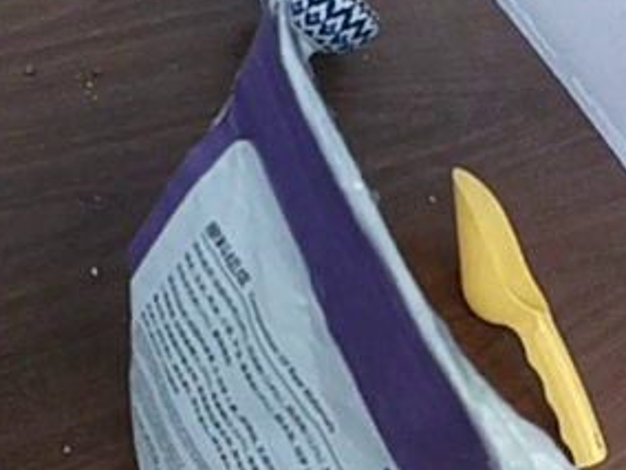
the spot at (578, 362) or the spot at (481, 407) nearer camera = the spot at (481, 407)
measured distance the spot at (223, 93) to the spot at (192, 120) = 4.0 centimetres
the spot at (62, 98) camera depth = 51.1 centimetres
more remote of the spot at (155, 5) and the spot at (545, 102) = the spot at (545, 102)
camera range to the spot at (223, 93) = 56.4 centimetres
measured distance the spot at (545, 102) to the spot at (62, 98) = 45.5 centimetres
the spot at (192, 120) depth estimate = 53.9 centimetres
Euclidean distance the spot at (578, 362) to the spot at (481, 407) = 45.9 centimetres
